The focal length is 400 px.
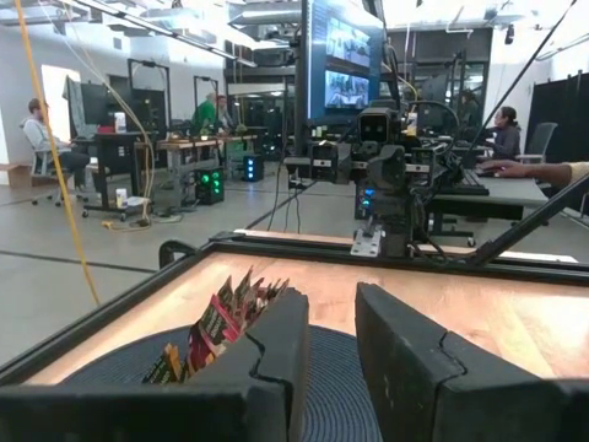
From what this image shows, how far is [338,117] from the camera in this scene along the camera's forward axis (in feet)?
4.634

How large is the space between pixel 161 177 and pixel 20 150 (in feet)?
8.186

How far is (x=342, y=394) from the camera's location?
388mm

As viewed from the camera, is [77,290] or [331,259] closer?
[331,259]

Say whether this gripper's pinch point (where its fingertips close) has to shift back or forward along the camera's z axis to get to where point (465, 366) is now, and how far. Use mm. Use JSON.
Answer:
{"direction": "back", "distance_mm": 49}

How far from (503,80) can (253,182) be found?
360.4cm

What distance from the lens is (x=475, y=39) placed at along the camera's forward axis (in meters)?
4.911

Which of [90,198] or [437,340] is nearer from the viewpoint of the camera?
[437,340]

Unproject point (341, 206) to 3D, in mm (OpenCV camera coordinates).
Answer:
(560, -168, 4759)

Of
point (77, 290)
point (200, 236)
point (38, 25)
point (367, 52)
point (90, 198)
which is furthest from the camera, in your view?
point (38, 25)

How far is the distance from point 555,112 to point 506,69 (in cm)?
83.3

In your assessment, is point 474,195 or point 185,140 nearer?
point 474,195

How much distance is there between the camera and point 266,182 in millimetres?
6122

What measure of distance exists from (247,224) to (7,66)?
4.217 m

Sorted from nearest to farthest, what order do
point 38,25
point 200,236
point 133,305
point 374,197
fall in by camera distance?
point 133,305 → point 374,197 → point 200,236 → point 38,25

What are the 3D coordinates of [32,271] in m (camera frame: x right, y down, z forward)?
(-1.901, 0.369, 2.832)

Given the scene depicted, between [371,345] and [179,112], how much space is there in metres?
5.930

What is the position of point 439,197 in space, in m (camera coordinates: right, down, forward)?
(0.410, -0.067, 1.125)

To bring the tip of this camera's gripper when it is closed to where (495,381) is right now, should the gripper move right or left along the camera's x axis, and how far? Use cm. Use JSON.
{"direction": "right", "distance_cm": 1.9}

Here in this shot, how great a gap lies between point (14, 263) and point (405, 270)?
3.271 meters

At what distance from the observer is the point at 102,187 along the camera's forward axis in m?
4.379

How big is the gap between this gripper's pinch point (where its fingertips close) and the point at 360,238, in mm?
737

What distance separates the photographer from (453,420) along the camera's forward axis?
0.054 metres

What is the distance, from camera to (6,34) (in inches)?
206.99

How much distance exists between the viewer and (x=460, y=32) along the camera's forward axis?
4885 mm

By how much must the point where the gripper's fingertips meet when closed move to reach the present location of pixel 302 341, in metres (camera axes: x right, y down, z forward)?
(-0.007, 0.004, -0.032)

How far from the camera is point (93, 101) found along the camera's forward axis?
4.022 metres
